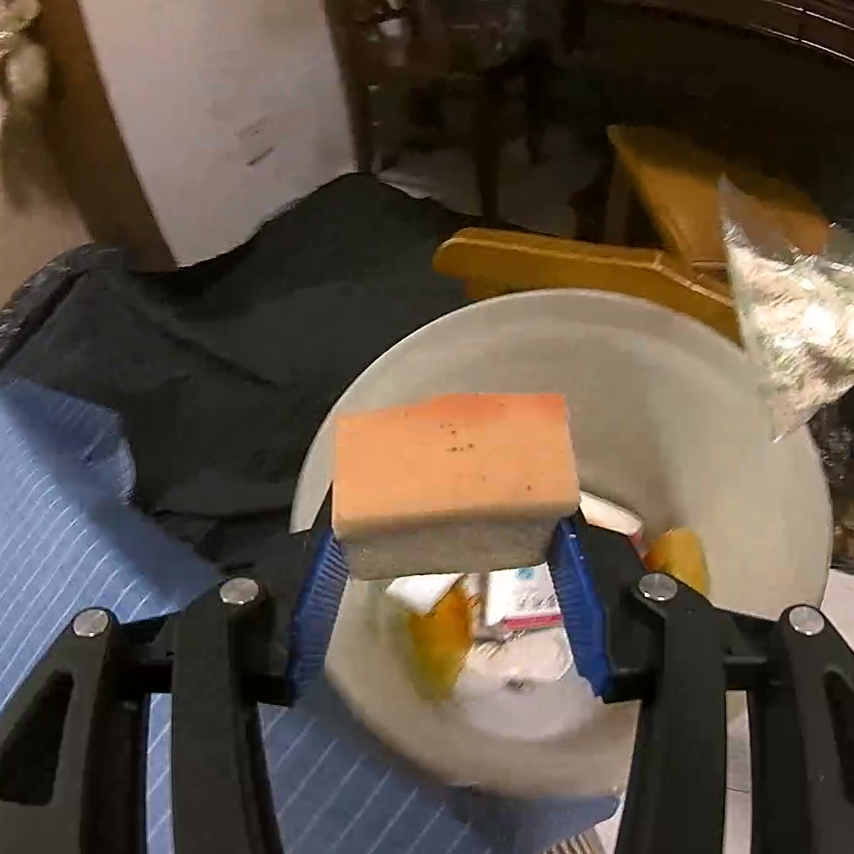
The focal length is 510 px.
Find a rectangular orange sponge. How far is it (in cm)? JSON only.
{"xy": [455, 461], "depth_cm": 9.9}
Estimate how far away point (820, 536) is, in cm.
18.2
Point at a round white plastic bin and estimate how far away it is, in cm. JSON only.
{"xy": [793, 478], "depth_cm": 21.5}
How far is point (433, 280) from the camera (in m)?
0.884
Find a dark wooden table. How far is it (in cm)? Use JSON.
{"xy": [780, 9], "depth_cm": 33.1}
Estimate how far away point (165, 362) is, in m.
0.709
